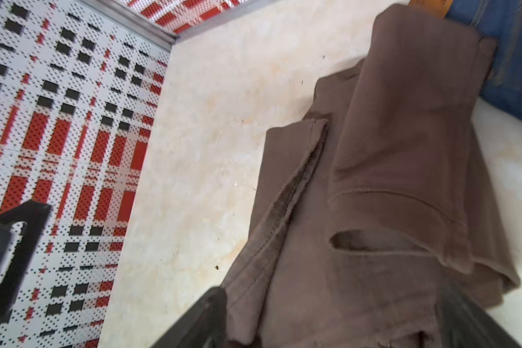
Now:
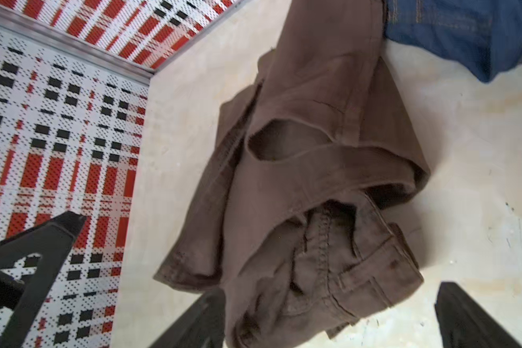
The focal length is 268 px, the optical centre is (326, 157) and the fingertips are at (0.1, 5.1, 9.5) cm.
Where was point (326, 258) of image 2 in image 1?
out of view
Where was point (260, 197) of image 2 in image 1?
[331, 296]
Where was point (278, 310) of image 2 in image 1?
out of view
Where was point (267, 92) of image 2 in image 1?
[345, 153]
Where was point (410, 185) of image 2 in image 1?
[499, 301]
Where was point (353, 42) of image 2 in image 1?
[444, 98]
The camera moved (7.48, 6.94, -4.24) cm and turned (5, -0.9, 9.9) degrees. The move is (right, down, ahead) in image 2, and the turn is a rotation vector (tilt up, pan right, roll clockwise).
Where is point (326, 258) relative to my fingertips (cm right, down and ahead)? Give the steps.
Same point in image 1: out of view, so can't triangulate
Estimated depth ≈ 22.7 cm
Right of the camera ≈ 0.0 cm
Down from the camera ≈ 8.0 cm
From the fingertips = (right, down, depth) − fingertips = (0.0, 8.0, 22.7) − (0.1, 5.1, 9.5) = (-0.1, 2.9, 13.2) cm
Would the fingertips close on that exact spot? no
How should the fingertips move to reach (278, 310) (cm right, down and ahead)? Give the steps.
Same point in image 1: out of view, so can't triangulate
Estimated depth ≈ 24.7 cm
Right of the camera ≈ -4.4 cm
Down from the camera ≈ 13.2 cm
From the fingertips = (right, down, depth) − fingertips = (-4.4, 13.2, 24.7) − (0.1, 5.1, 9.5) = (-4.5, 8.1, 15.2) cm
Would the fingertips close on that exact spot? no
